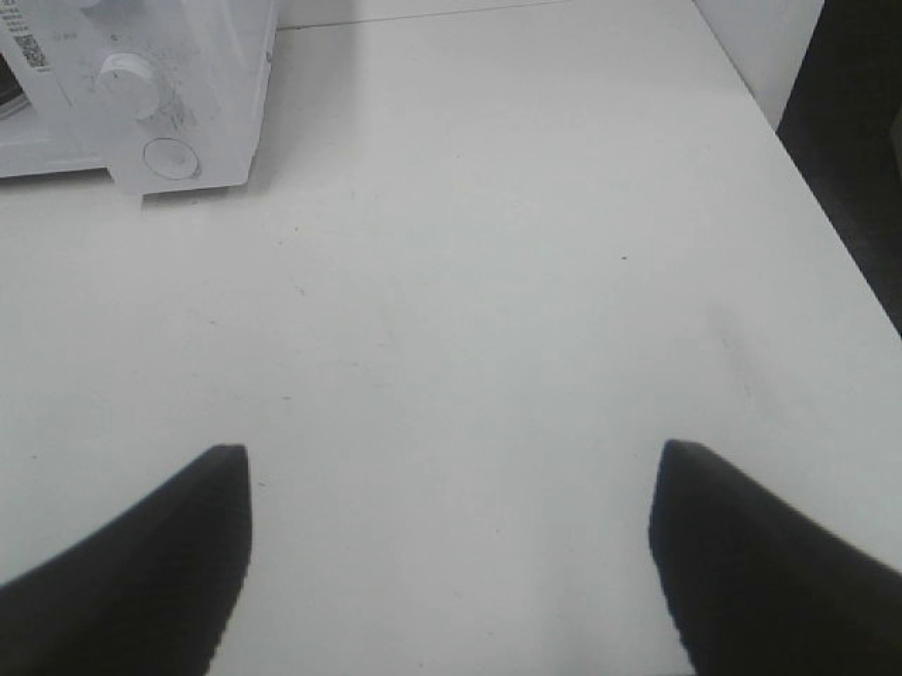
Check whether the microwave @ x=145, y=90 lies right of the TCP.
no
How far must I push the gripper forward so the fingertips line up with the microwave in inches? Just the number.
14.1
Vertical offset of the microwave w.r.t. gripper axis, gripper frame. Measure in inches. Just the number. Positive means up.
+1.7
